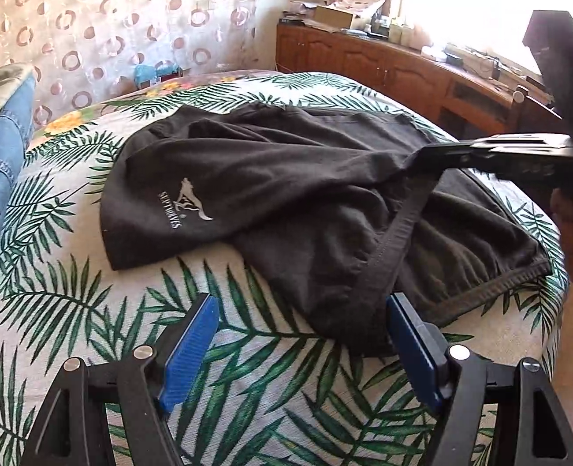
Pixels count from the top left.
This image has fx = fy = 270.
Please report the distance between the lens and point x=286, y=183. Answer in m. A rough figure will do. About 0.16 meters from the camera.
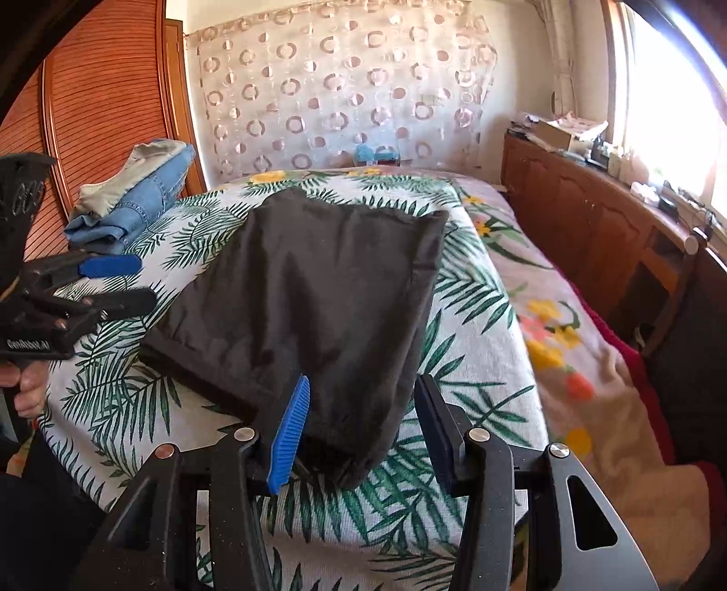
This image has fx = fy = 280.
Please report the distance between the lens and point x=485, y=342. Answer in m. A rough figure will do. About 0.18 meters from the camera.
